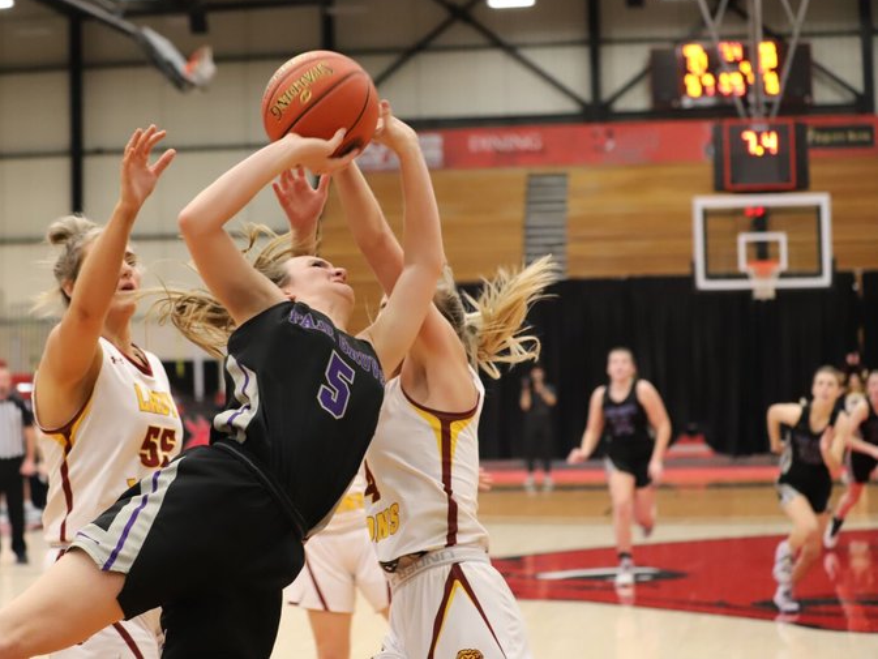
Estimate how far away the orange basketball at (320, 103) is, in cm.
319.9
